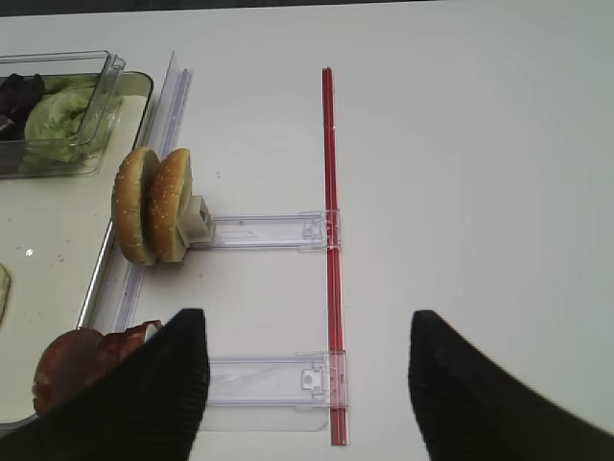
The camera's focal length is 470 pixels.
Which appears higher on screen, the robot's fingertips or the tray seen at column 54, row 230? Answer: the tray seen at column 54, row 230
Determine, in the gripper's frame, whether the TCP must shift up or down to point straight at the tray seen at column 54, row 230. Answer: down
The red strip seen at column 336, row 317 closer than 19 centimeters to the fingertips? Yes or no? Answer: no
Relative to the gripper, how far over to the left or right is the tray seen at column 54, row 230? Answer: left: 22.4 centimeters
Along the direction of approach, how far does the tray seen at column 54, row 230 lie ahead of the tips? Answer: 28.7 centimeters
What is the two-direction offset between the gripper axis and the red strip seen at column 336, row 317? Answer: right: 2.2 centimeters, down: 13.1 centimeters
